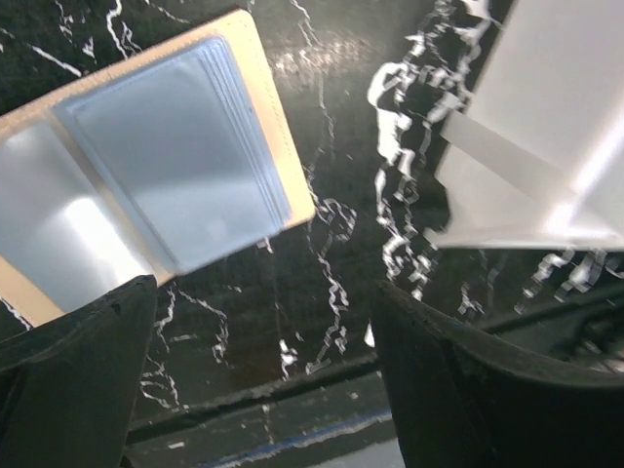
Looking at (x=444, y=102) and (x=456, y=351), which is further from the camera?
(x=444, y=102)

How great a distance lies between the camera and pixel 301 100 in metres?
0.189

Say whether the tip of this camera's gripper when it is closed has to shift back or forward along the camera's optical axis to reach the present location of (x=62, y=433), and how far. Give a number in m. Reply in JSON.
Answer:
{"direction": "back", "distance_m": 0.071}

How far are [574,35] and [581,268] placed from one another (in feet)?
0.783

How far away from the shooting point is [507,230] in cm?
18.9

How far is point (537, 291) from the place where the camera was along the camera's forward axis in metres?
0.352

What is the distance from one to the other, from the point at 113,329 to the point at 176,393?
20.1 centimetres

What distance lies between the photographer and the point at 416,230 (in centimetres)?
26.3

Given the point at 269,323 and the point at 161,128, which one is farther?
the point at 269,323

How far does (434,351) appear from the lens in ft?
0.311

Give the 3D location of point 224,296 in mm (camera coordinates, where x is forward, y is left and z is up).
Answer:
(243, 51, -37)

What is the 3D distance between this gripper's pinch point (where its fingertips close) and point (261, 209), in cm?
6.1

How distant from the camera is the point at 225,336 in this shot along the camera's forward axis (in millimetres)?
263

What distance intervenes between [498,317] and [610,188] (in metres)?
0.138

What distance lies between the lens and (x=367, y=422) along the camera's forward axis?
0.389 m

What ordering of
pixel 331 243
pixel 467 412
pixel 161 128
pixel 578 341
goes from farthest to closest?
1. pixel 578 341
2. pixel 331 243
3. pixel 161 128
4. pixel 467 412

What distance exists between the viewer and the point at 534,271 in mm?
334

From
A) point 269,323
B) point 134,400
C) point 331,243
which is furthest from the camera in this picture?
point 269,323

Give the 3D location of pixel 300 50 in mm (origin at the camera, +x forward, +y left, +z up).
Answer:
(176, 5, 77)

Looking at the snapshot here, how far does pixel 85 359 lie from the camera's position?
8.7 centimetres

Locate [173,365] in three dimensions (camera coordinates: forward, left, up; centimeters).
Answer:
(26.2, 8.9, -8.4)

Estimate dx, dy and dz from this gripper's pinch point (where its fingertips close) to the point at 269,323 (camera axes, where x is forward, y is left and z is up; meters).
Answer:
(0.121, 0.009, -0.038)

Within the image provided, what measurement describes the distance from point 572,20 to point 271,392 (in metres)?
0.281

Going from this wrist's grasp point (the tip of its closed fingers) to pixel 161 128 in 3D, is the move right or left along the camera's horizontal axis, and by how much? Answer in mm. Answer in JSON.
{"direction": "left", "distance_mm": 41}

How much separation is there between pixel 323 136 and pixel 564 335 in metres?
0.339

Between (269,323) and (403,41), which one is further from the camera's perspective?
(269,323)

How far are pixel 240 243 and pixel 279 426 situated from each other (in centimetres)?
21.4
